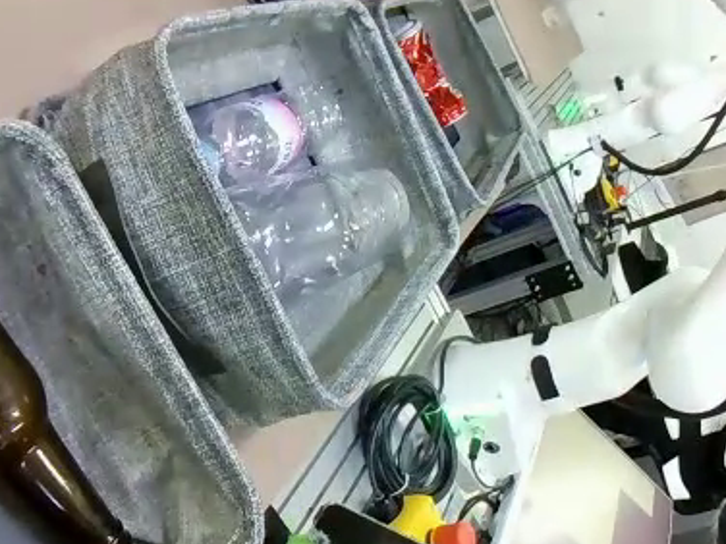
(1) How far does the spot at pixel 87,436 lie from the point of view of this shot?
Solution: 12.6in.
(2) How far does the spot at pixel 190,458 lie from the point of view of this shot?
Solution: 12.8in.
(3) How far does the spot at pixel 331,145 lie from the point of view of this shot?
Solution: 22.8in.
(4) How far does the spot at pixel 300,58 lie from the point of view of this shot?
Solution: 21.9in.
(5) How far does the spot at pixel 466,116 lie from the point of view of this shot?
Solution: 34.9in.
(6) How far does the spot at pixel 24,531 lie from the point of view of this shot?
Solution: 11.1in.
